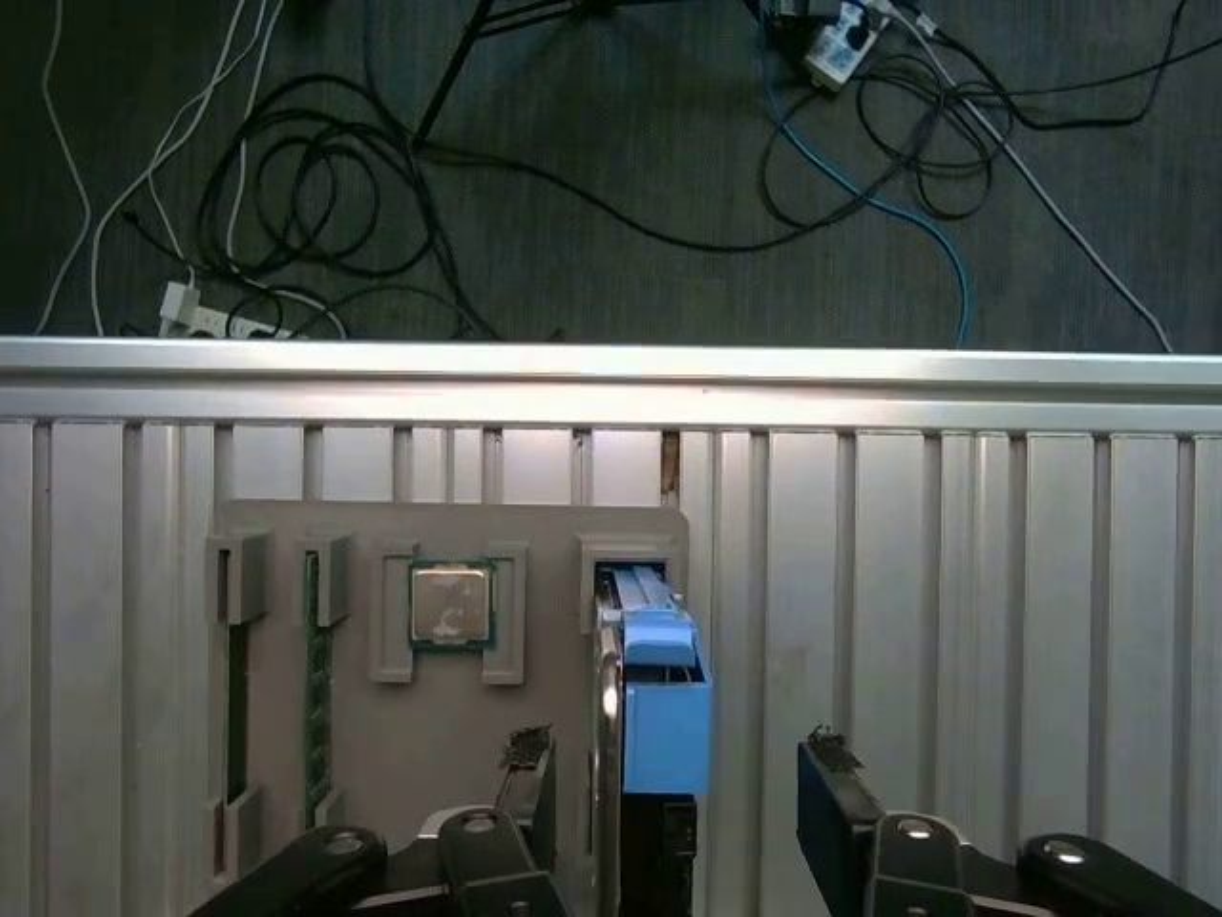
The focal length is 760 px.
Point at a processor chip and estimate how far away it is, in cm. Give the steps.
Location: (451, 593)
Edges: (451, 564), (451, 646)
Size in the image = 646 − 564 = 82 px
True size ≈ 3.5 cm
Depth = focal length × true size ÷ size in the image = 760 × 3.5 ÷ 82 = 32.4 cm
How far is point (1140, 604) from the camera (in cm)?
34.3
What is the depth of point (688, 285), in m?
1.168
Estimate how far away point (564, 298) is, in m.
1.163
